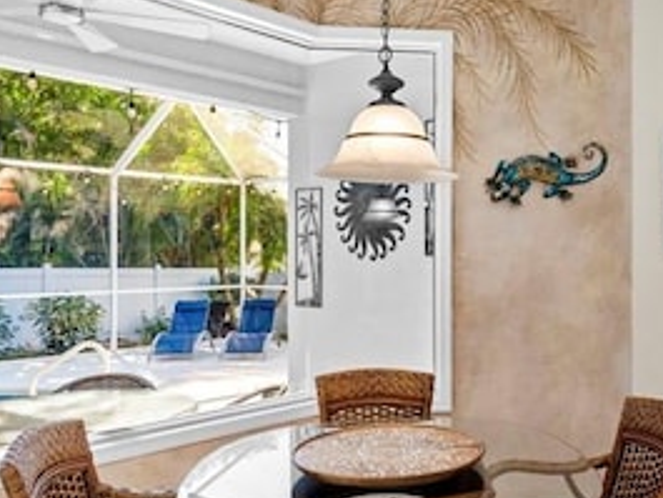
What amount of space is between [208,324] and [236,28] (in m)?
1.36

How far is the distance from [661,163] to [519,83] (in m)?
0.83

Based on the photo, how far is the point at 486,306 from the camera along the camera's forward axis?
12.5ft

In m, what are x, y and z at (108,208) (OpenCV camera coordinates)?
(-0.92, -0.17, 3.58)

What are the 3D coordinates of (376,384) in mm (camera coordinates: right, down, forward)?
(197, 549, 3137)

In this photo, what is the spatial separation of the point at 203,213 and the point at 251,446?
151 cm

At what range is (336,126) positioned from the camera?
3.94 metres

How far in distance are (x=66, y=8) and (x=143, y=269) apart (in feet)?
3.65

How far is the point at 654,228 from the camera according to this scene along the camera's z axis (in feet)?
12.2

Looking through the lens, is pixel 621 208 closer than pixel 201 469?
No

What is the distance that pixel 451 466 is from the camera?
2.09 metres

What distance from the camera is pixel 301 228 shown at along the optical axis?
396 centimetres

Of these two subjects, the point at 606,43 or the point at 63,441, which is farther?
the point at 606,43

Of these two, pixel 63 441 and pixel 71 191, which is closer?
pixel 63 441

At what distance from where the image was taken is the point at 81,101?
3.48 metres

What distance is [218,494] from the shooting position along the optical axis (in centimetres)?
215

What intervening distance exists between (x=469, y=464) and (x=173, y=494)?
90 cm

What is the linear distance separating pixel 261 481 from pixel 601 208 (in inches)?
94.9

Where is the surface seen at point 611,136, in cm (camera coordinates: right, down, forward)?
(146, -59, 382)

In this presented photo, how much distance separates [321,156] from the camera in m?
3.95

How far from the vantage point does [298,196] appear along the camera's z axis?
3.97m
